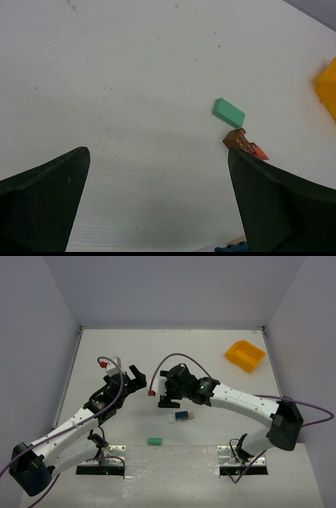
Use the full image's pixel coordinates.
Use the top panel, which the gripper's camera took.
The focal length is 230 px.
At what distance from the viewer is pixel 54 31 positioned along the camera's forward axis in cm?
31.1

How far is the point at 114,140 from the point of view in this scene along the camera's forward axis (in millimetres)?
318

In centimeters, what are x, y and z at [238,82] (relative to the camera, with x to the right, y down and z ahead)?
(14.0, -8.6, 45.5)

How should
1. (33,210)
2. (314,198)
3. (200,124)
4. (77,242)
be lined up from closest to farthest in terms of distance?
(314,198) → (33,210) → (77,242) → (200,124)

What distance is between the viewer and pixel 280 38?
546 mm

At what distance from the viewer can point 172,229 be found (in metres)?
0.332

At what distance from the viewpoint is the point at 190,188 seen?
35.9 centimetres

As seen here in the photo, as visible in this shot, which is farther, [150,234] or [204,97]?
[204,97]

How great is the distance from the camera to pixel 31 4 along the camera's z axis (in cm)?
30.5

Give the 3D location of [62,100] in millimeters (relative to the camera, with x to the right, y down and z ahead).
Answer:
(-136, -33, 298)

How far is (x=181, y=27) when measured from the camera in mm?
415

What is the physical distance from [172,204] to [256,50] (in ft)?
1.222

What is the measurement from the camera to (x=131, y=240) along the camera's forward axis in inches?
11.89

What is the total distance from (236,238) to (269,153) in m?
0.177

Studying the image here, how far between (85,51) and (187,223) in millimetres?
290

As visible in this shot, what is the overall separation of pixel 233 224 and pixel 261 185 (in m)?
0.326

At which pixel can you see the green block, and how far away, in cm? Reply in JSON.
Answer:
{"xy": [229, 112], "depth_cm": 40.7}

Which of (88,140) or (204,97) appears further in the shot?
(204,97)
